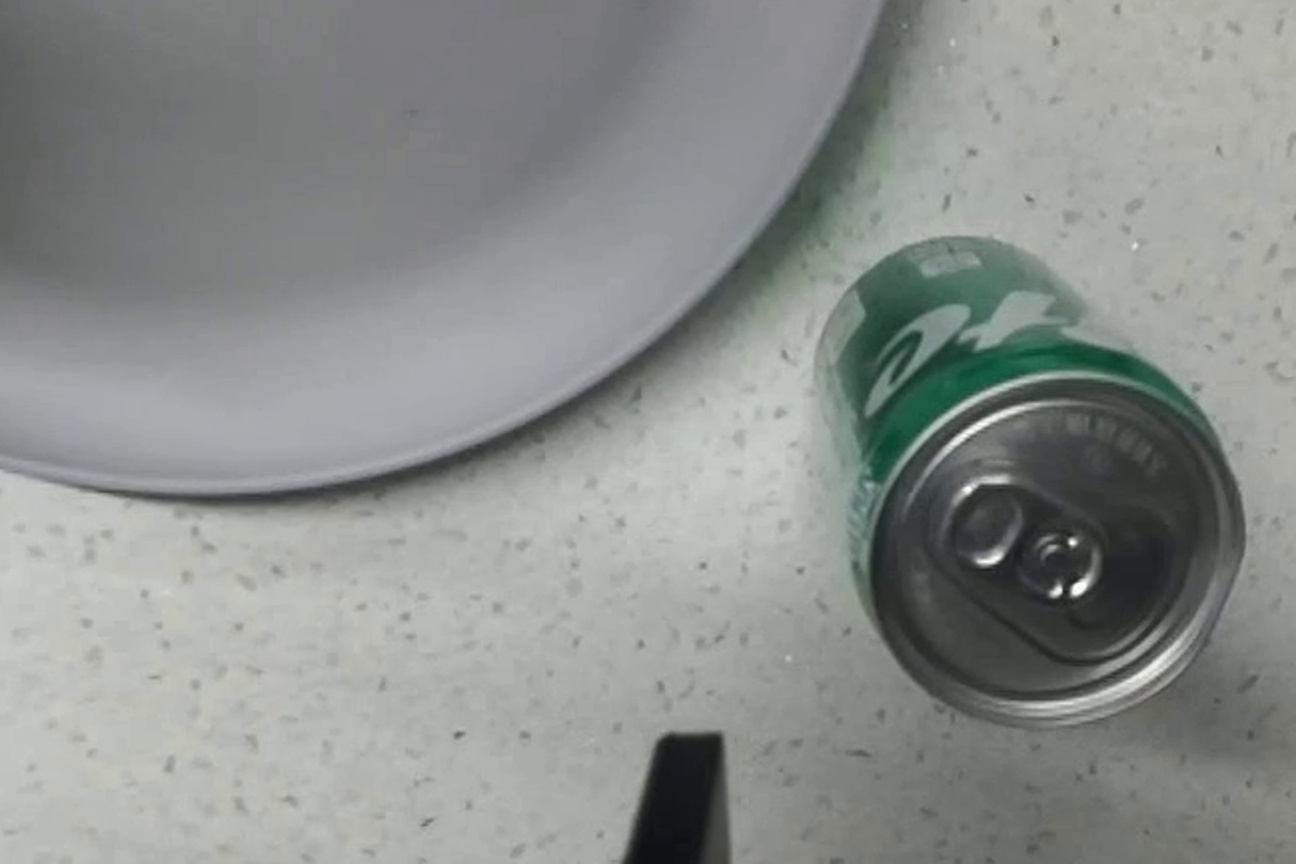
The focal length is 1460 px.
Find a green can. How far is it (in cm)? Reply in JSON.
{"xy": [1033, 453], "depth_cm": 19.6}
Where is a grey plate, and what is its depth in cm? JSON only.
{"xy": [188, 204], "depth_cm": 26.8}
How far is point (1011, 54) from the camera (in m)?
0.273
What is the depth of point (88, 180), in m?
0.265
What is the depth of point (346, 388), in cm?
27.8
